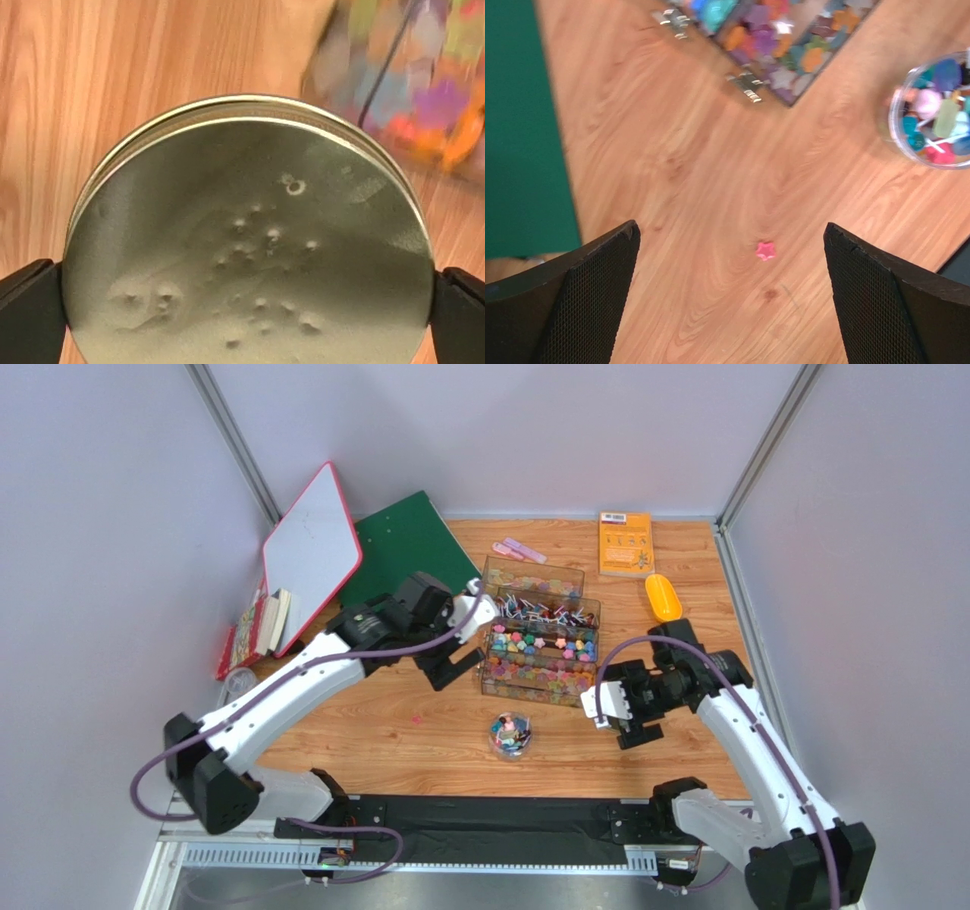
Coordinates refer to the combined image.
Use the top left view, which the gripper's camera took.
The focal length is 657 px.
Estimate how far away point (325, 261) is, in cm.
13.7
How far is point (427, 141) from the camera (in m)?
0.262
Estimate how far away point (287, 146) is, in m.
0.129
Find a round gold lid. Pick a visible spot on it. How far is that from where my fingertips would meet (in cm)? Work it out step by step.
Where the fingertips would meet: at (248, 283), depth: about 14.9 cm
Round gold lid: at (248, 268), depth: about 13.8 cm
Ahead = object depth - fingertip depth = 13.8 - 14.9 = -1.1 cm
Right of the fingertips: about 0.0 cm
Down from the fingertips: about -0.5 cm
Straight-line distance = sqrt(ahead^2 + right^2 + down^2) = sqrt((-1.1)^2 + 0.0^2 + (-0.5)^2) = 1.2 cm
